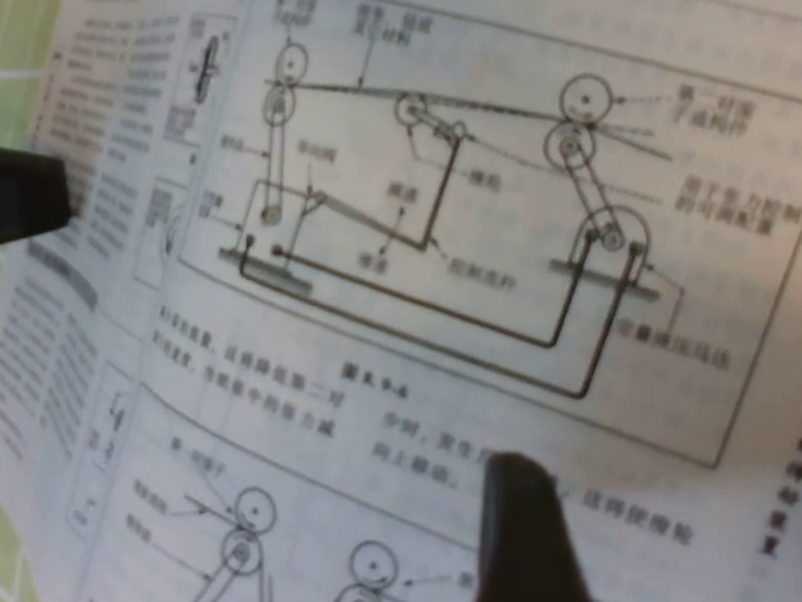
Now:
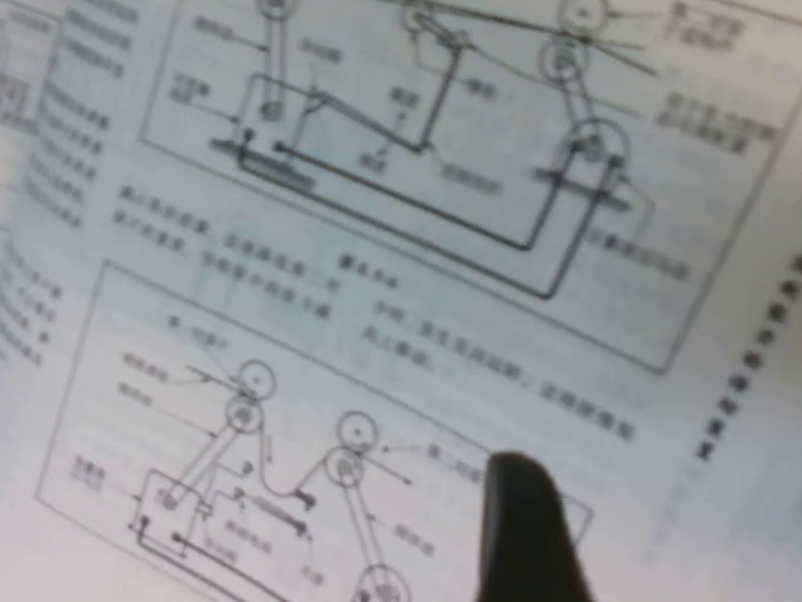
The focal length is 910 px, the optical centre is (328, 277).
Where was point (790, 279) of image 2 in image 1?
out of view
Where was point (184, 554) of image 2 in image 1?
out of view
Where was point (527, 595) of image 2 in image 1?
on the gripper
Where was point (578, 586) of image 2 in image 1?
on the gripper
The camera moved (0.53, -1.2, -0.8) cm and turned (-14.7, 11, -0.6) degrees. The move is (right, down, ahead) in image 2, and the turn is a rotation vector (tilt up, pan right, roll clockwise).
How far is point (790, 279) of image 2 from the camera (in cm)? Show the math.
Same point in image 1: out of view, so can't triangulate
Depth ≈ 13.5 cm
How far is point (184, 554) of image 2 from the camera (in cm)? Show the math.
Same point in image 1: out of view, so can't triangulate
Depth ≈ 18.8 cm
